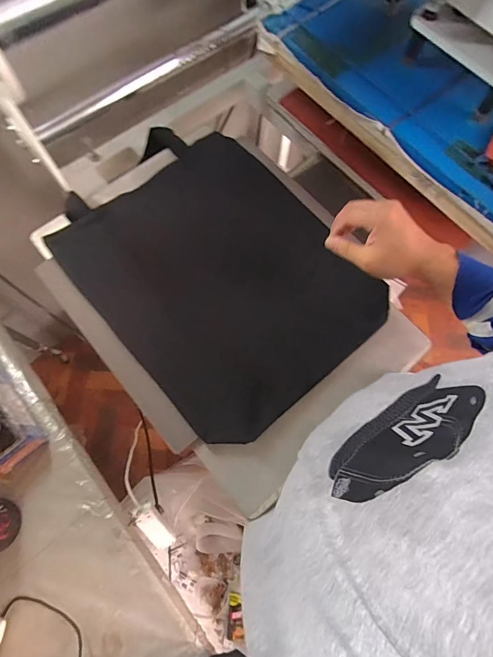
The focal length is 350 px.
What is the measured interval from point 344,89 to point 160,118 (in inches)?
28.17

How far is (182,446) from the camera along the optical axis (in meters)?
0.50

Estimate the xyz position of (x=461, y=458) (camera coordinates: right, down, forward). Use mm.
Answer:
(134, 80, 219)

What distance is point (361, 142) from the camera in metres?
0.61

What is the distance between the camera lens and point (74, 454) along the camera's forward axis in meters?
0.62

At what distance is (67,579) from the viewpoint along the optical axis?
56.4 cm

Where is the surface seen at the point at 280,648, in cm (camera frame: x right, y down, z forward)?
(2.0, 18.2, 20.0)

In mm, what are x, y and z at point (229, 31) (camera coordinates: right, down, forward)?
(-33, -582, 690)

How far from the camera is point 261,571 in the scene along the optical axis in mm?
313

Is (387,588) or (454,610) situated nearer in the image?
(454,610)

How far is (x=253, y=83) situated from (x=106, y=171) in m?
0.45

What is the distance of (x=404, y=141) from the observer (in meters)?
0.54

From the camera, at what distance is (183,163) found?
670mm

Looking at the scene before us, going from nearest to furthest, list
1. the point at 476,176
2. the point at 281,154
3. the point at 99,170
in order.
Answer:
the point at 476,176
the point at 99,170
the point at 281,154

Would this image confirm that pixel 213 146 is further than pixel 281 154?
No

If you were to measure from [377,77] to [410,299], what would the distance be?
0.36 meters

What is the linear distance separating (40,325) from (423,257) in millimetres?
1336

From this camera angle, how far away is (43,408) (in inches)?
25.53

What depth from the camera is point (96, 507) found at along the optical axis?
1.959 feet

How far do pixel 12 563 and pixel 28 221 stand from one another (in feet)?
2.55

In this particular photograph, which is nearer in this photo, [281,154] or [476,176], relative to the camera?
[476,176]

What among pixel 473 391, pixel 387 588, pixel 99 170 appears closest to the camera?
pixel 387 588

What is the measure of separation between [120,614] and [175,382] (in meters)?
0.38
